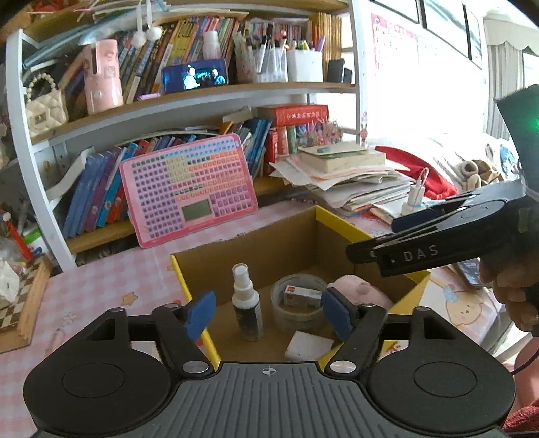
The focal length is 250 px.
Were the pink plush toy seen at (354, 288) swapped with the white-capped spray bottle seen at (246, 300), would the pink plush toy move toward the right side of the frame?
No

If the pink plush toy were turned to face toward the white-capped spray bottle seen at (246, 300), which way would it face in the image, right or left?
Left

